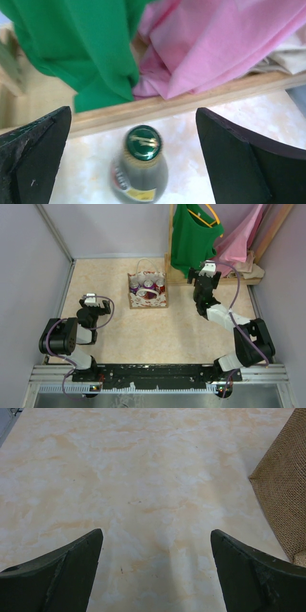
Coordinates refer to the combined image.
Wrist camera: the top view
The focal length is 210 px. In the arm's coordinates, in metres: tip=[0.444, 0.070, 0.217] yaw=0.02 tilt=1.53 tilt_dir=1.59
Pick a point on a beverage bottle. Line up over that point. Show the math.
Beverage bottle: at (140, 177)
Where the gripper would land: (134, 179)
Offset right in the picture ≈ 0.005 m
Offset up in the picture ≈ -0.032 m
Picture right, in the arm's axes = (cos(yaw), sin(yaw)) = (cos(0.02), sin(0.02)) = (1.000, 0.020)
Picture up, in the arm's axes = (-sin(yaw), cos(yaw)) = (-0.020, 1.000)
Move = offset right × picture right + offset up × picture up = 0.005 × (1.000, 0.020) + (-0.032) × (-0.020, 1.000) = (0.006, -0.032) m
New position = tip + move = (0.444, 0.070) + (0.006, -0.032) = (0.450, 0.038) m
Distance to move = √(0.006² + (-0.032)²) = 0.033 m
Lined up to begin with (within 0.02 m)? 0.033 ≥ 0.02, so no
